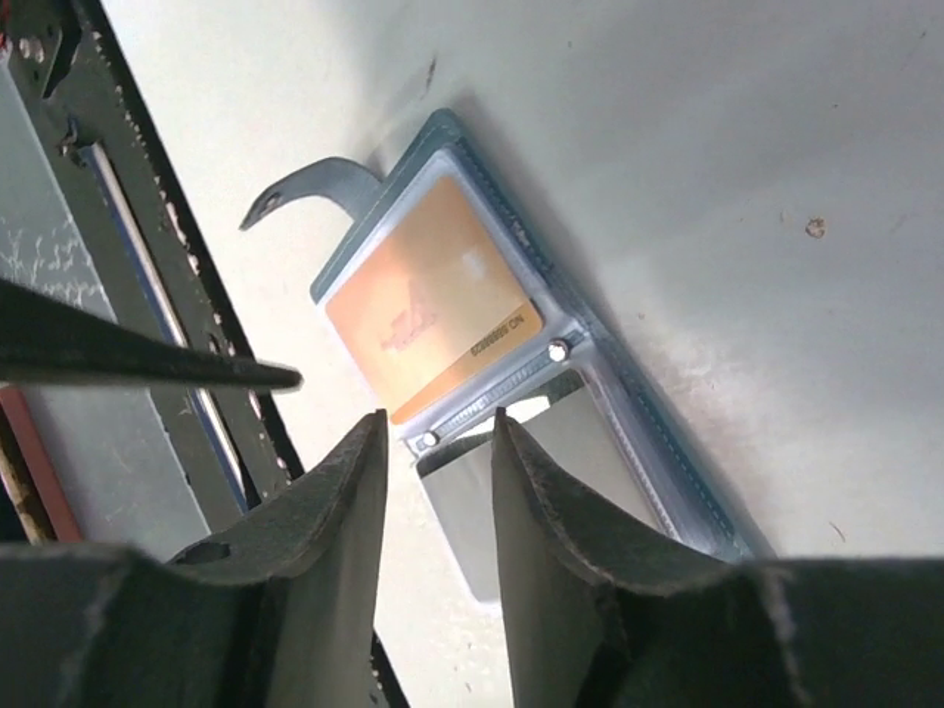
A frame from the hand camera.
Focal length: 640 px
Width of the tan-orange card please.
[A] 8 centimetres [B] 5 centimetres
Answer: B
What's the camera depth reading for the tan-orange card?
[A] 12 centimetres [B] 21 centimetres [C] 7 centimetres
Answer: B
